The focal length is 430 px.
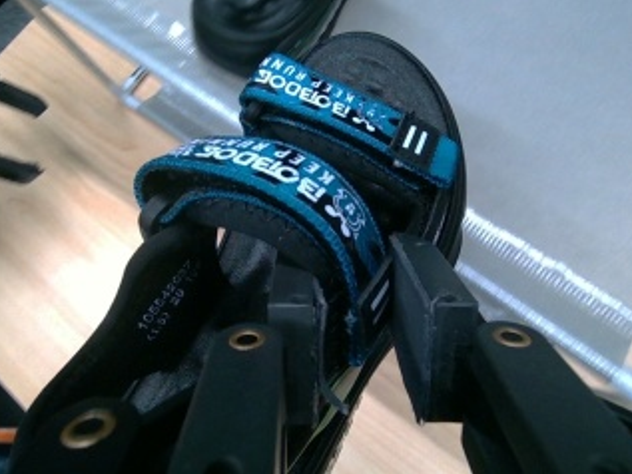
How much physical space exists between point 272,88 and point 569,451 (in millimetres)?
103

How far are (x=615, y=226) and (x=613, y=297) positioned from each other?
33mm

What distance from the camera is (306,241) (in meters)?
0.09

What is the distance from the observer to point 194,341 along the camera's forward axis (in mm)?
113

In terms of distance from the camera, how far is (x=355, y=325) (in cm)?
9.0

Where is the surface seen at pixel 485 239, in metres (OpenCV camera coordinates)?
(0.077, 0.001, 0.198)

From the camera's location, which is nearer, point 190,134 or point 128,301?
point 128,301

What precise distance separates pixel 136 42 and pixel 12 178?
0.21 m

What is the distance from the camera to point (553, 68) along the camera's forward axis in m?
0.22

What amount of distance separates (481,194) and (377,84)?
0.276ft

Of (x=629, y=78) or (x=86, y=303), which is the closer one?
(x=629, y=78)

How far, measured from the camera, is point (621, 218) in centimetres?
19.3

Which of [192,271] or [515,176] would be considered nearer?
[192,271]

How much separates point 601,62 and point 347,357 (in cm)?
21.1

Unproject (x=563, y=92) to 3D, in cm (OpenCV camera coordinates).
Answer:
(12.2, -7.1, 21.2)

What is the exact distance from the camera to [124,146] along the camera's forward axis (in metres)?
0.46

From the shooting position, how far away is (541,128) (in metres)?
0.21

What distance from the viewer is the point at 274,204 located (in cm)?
8.6

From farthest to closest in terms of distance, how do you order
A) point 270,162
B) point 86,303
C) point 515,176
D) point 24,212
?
1. point 24,212
2. point 86,303
3. point 515,176
4. point 270,162

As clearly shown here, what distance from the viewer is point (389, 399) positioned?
0.36m

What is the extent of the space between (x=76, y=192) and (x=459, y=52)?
399 millimetres

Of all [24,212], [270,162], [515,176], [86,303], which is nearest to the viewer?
[270,162]

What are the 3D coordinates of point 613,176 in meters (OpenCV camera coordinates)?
(0.137, -0.028, 0.198)
